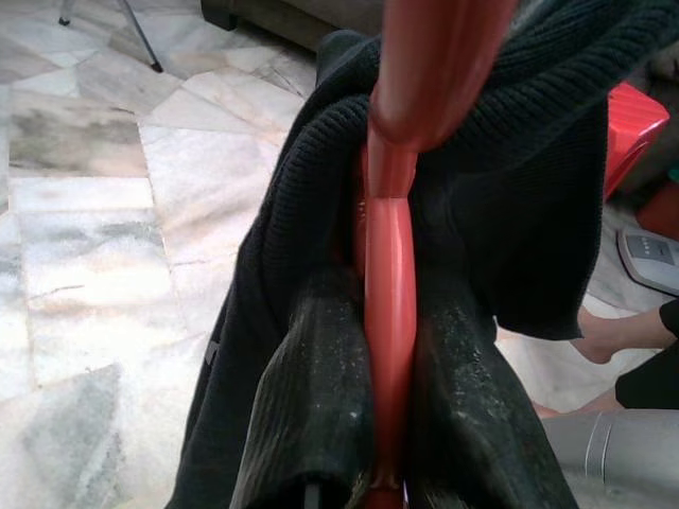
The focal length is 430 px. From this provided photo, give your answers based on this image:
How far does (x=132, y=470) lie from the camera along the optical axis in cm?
70.7

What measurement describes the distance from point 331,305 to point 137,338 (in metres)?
0.887

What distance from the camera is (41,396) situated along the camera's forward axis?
741mm

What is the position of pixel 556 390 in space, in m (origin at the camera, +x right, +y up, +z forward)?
(0.500, -0.326, 0.996)

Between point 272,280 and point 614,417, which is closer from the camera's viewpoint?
point 272,280

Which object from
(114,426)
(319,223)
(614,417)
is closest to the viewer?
(319,223)

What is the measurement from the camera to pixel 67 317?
83.1 cm

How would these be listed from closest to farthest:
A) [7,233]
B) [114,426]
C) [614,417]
[614,417]
[114,426]
[7,233]

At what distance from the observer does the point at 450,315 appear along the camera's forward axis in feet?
0.219

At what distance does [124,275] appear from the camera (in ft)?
3.001

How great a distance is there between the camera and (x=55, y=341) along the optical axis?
0.800 metres

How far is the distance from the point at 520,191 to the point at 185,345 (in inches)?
33.57

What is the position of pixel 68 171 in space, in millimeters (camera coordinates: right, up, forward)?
(-685, 202, 1050)

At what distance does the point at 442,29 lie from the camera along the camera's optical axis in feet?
0.212

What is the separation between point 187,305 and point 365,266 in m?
0.908

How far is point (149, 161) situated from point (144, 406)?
656 mm

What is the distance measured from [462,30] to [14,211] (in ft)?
3.814

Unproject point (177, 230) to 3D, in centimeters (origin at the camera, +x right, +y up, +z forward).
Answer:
(-39.8, 5.2, 101.7)

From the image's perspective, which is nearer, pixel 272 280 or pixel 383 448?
pixel 383 448

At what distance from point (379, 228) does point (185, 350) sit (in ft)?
2.850

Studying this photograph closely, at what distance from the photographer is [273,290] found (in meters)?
0.095

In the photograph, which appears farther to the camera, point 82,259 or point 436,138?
point 82,259

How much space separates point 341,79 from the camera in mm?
78
